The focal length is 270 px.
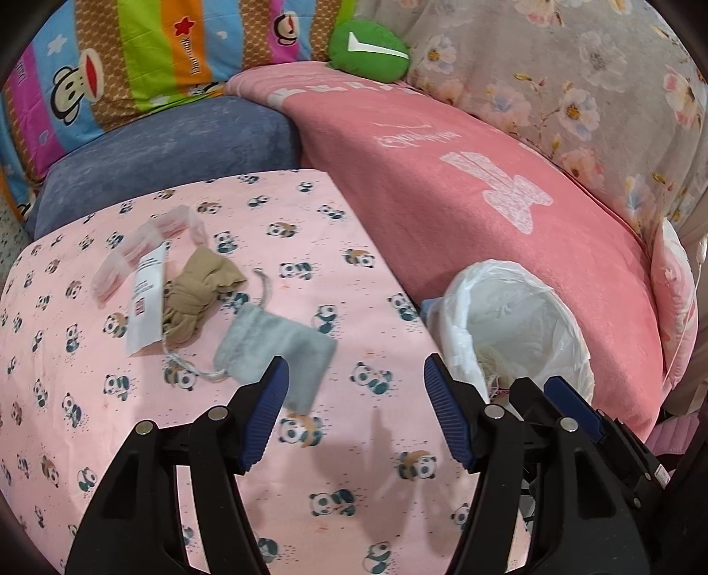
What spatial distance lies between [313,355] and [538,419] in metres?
0.18

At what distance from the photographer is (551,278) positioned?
0.33 m

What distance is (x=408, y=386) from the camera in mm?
234

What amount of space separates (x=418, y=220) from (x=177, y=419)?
0.45m

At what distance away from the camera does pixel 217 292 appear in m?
0.23

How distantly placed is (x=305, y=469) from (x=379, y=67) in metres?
1.25

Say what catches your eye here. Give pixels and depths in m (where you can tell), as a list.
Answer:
- grey drawstring pouch (271, 333): 0.232 m
- panda-print cover (363, 465): 0.185 m
- clear plastic wrapper (146, 248)
- tan knotted cloth (199, 292): 0.209 m
- white paper label (146, 305): 0.197 m

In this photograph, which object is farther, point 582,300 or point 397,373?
point 582,300

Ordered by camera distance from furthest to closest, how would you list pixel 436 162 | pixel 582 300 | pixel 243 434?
1. pixel 436 162
2. pixel 582 300
3. pixel 243 434

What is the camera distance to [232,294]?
25.7 centimetres

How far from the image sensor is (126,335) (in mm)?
200

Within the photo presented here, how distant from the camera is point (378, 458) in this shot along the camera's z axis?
0.19 m

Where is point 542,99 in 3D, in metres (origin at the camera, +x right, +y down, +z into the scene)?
(0.635, -0.634, 0.586)

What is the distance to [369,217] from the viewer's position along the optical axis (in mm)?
545

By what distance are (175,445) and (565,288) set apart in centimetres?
45.3

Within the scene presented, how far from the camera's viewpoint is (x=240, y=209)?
0.33 metres

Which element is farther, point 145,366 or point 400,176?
point 400,176

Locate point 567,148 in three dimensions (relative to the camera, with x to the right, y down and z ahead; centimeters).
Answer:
(73.4, -47.9, 63.4)
